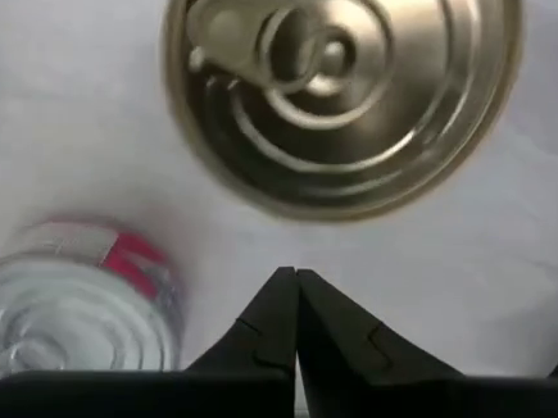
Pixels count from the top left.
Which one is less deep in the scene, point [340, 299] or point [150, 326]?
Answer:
point [340, 299]
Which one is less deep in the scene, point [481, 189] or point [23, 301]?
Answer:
point [23, 301]
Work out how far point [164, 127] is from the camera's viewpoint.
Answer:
0.151 metres
